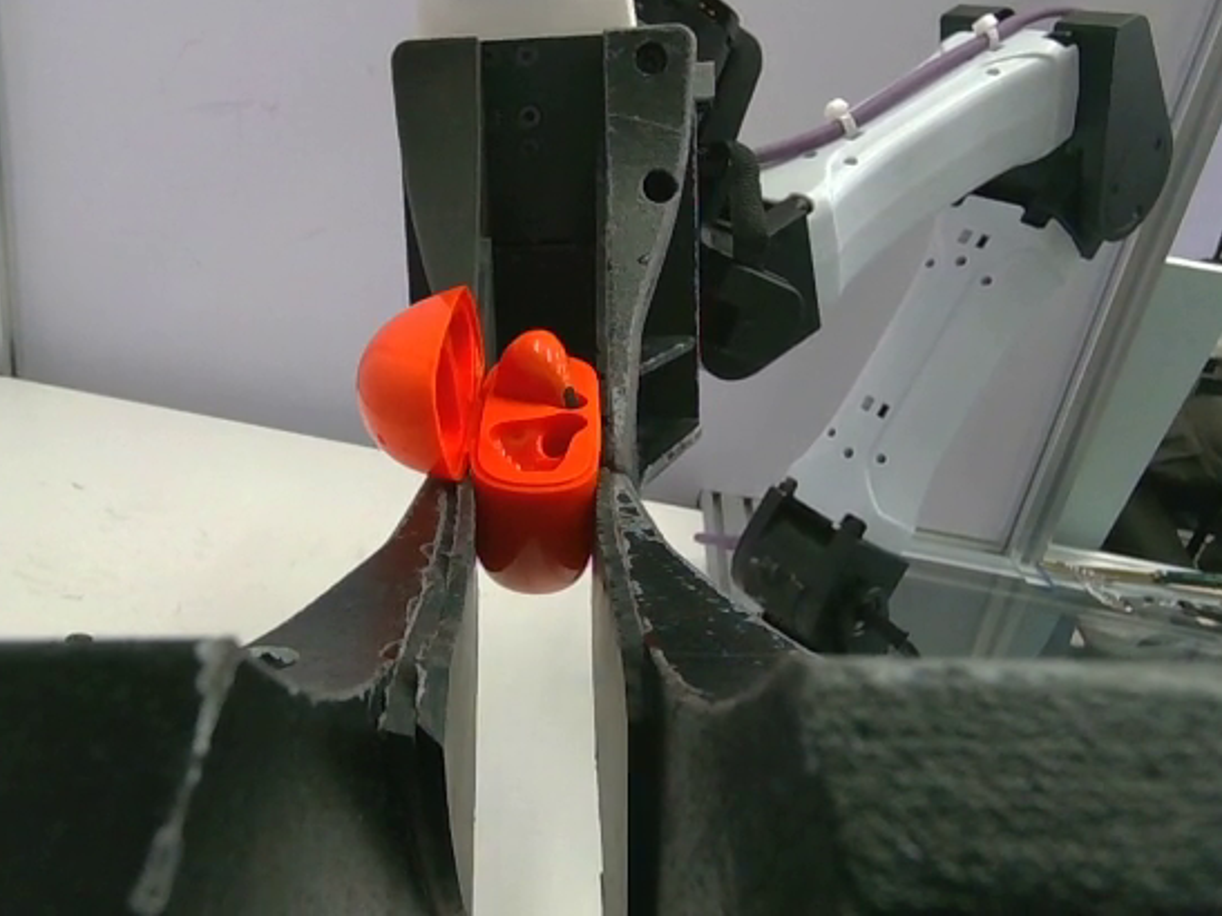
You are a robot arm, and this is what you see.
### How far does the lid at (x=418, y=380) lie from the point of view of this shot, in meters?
0.13

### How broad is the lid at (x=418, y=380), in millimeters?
21

